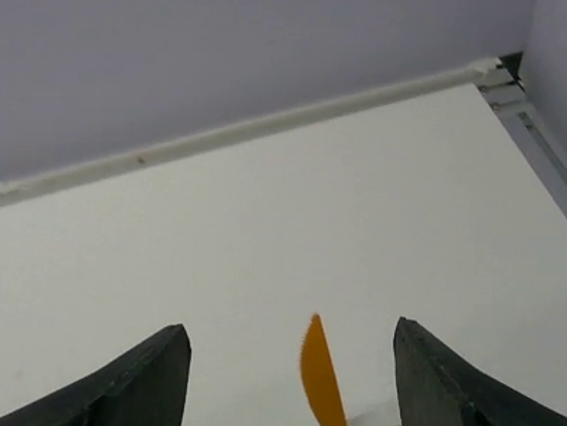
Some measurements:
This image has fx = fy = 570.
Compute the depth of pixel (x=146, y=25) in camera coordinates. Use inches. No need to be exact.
20 inches
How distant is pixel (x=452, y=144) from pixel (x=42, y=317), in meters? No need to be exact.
0.39 meters
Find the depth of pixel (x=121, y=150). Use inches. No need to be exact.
24 inches
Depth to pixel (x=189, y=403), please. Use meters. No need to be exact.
0.40 meters
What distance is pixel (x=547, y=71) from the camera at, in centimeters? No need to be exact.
55 centimeters
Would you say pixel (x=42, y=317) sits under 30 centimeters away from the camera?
No
